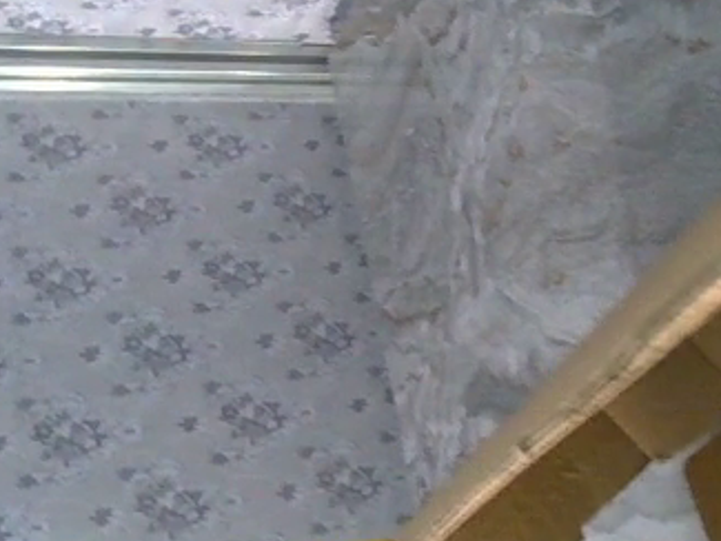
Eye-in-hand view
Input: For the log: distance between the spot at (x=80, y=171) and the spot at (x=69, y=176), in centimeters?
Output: About 1 centimeter.
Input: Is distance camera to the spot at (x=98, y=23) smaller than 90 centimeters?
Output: Yes.
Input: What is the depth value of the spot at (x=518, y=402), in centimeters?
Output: About 45 centimeters.
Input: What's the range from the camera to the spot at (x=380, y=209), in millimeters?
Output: About 633 millimeters.
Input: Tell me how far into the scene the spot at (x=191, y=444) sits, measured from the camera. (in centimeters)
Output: About 62 centimeters.
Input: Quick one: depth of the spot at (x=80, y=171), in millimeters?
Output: About 685 millimeters.
